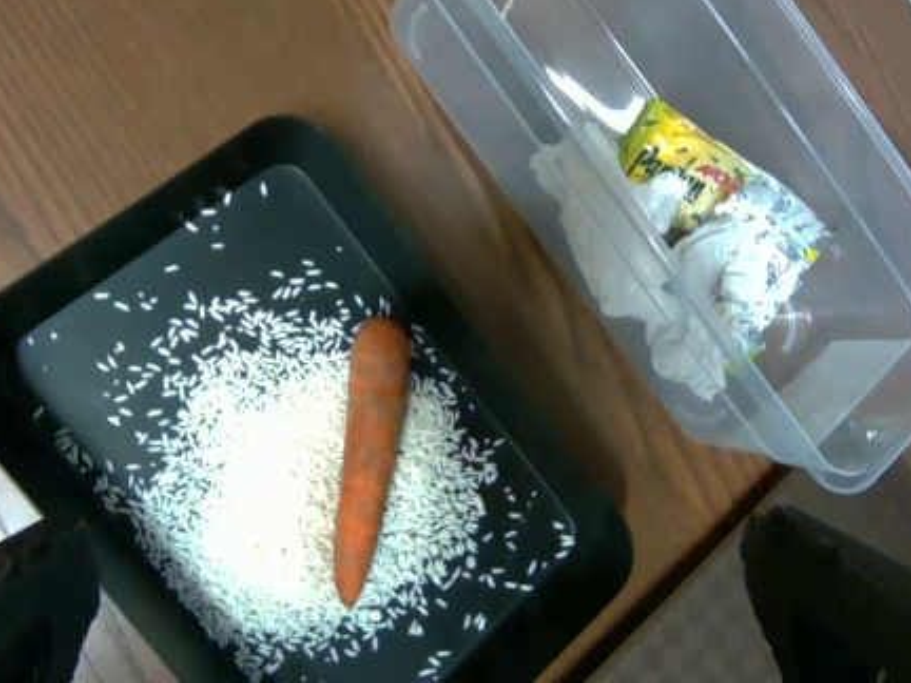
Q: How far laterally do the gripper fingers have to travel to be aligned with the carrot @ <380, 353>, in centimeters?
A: Roughly 1.6 cm left for the carrot @ <380, 353>.
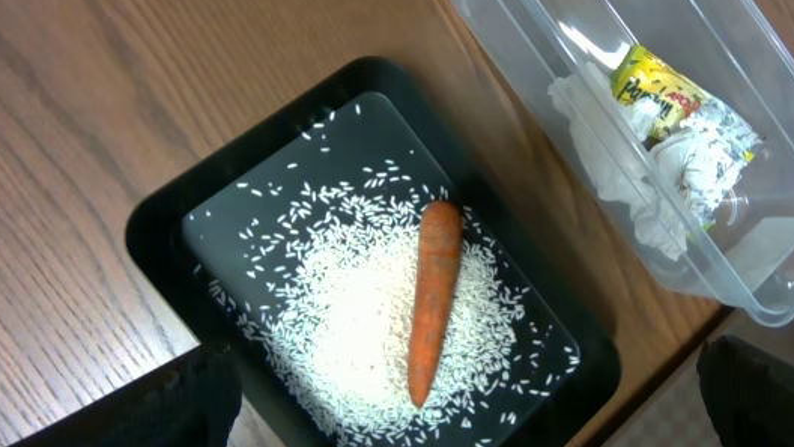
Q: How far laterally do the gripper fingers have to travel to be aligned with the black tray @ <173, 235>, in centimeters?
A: Roughly 18.0 cm left for the black tray @ <173, 235>.
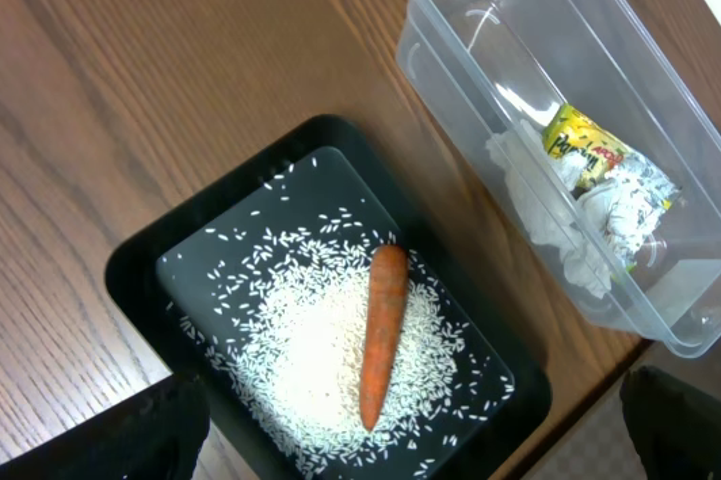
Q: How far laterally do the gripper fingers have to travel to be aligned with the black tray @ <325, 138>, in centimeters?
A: Roughly 6.6 cm left for the black tray @ <325, 138>.
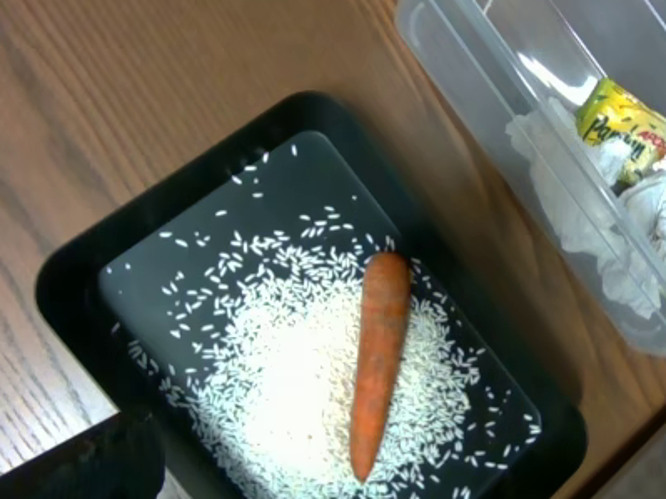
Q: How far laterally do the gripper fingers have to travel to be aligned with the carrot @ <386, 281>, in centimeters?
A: Roughly 1.5 cm left for the carrot @ <386, 281>.
